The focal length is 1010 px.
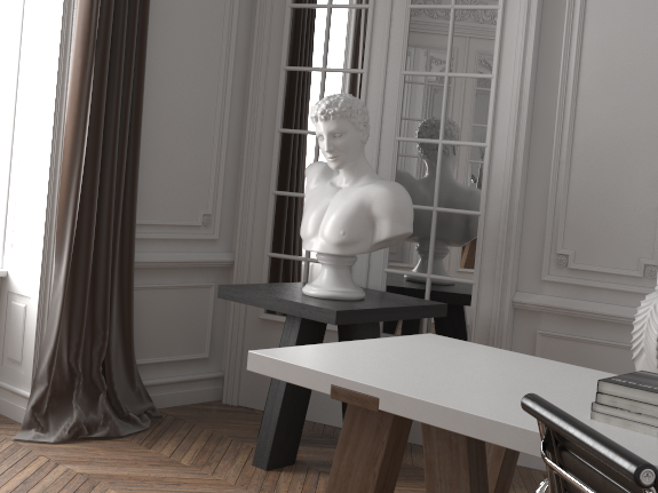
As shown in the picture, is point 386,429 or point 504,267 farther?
point 504,267

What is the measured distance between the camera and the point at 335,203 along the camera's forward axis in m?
4.50

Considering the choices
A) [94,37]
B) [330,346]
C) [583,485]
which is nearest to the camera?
[583,485]

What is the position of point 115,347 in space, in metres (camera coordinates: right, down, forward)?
(-1.04, 0.49, 4.98)

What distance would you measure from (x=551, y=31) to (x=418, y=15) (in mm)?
677

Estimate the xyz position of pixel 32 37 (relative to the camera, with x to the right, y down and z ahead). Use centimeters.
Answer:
(-143, -101, 488)

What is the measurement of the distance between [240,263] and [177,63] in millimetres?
1123

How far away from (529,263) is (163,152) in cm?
194

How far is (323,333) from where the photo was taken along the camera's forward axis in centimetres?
459

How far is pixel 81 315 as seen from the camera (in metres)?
4.78

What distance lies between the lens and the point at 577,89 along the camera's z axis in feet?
15.4

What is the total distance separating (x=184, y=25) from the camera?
5.21 metres

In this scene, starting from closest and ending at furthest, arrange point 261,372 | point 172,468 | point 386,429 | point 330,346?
point 386,429
point 261,372
point 330,346
point 172,468

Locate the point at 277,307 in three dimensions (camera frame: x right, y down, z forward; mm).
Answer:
(-221, 260, 4397)

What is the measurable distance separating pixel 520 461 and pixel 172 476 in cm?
166

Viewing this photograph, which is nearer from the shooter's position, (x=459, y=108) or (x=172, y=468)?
(x=172, y=468)

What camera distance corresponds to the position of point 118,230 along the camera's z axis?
4874 millimetres

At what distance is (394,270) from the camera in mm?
5086

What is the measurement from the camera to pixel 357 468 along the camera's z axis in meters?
2.91

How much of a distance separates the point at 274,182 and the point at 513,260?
4.55 ft

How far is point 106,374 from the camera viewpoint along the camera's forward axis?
4890mm

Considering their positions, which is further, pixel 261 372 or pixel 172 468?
pixel 172 468

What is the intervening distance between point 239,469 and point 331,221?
114 centimetres
